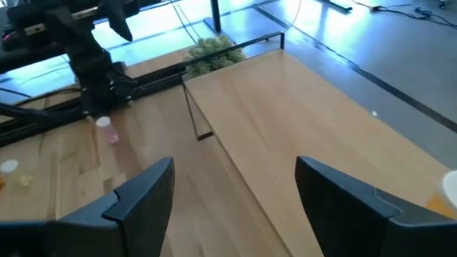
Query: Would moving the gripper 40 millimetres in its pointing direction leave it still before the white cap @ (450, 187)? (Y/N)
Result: Y
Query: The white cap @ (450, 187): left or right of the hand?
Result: right
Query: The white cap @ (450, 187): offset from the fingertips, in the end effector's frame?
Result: right 162 millimetres / down 55 millimetres / forward 64 millimetres
